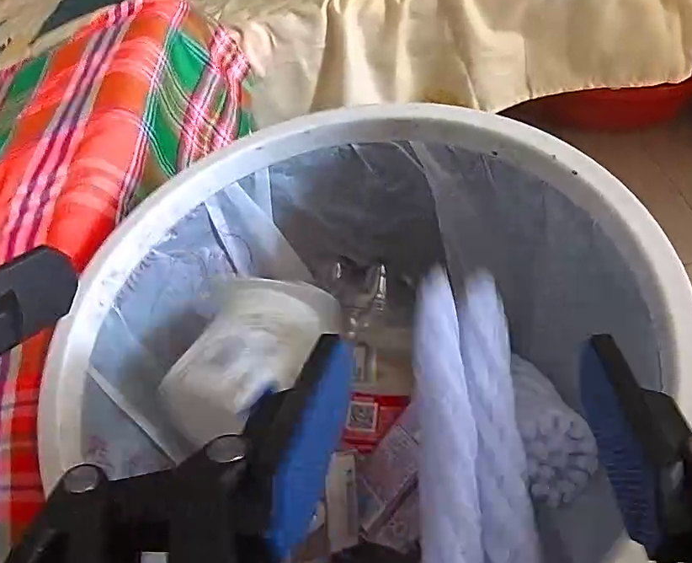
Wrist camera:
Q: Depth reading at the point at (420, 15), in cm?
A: 51.5
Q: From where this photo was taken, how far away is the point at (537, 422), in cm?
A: 17.6
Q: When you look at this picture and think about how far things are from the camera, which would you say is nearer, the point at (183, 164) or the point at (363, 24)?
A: point at (183, 164)
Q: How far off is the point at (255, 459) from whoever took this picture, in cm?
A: 8.3
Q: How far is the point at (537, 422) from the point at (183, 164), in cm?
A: 31.7
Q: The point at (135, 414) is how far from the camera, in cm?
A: 21.7
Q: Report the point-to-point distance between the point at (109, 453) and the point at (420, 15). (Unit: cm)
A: 51.6
